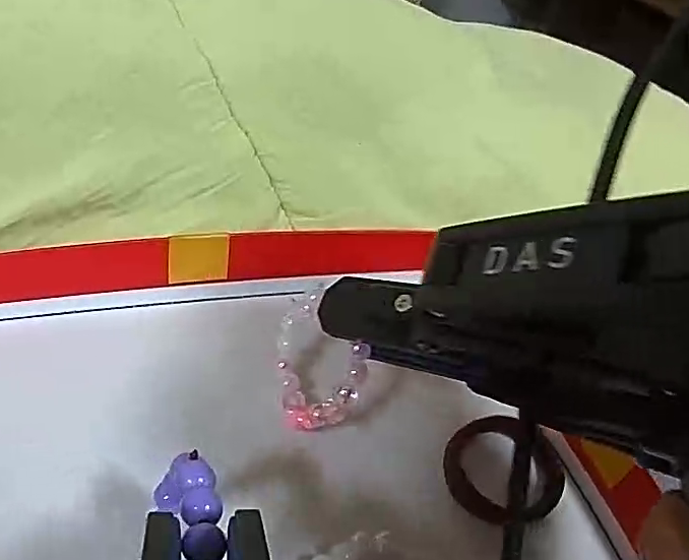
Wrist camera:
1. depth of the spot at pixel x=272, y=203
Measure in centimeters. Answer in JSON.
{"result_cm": 28.1}
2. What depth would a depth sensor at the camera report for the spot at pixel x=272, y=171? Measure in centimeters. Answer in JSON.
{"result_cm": 27.6}
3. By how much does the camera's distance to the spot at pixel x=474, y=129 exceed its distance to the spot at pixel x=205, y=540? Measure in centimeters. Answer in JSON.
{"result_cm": 20.0}
